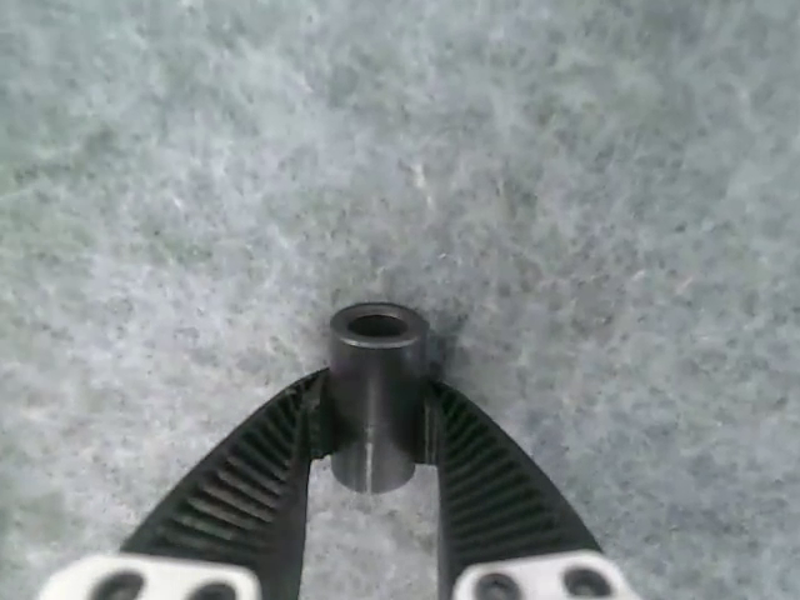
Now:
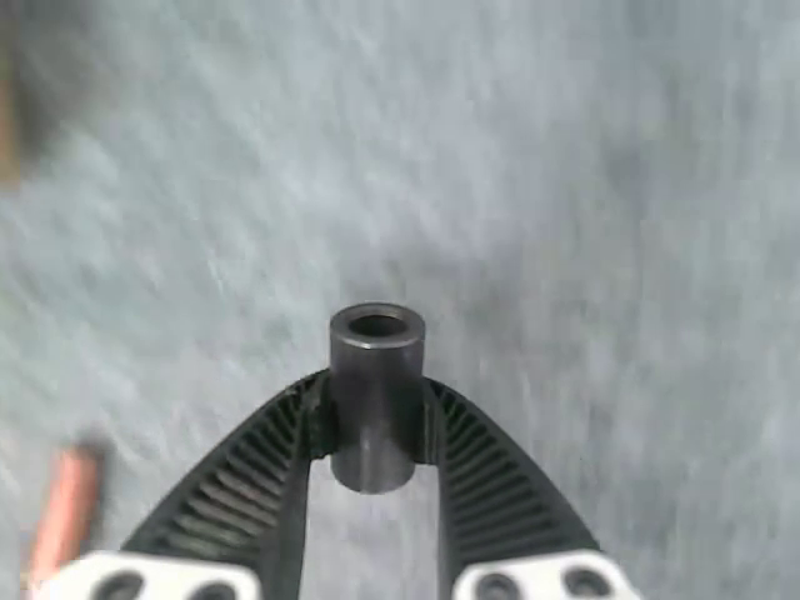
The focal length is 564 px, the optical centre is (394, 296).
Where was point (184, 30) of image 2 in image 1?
out of view
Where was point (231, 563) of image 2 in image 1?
on the gripper
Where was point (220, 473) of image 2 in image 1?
on the gripper
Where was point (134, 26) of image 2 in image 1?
out of view
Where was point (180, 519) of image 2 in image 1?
on the gripper
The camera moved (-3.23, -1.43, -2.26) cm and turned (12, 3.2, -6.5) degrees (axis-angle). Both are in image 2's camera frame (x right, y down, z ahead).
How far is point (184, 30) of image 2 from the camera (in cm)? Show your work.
Match in image 1: out of view, so can't triangulate
Depth ≈ 16.4 cm
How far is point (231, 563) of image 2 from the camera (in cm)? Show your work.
Match in image 1: it moves with the camera, so can't triangulate
Depth ≈ 8.0 cm
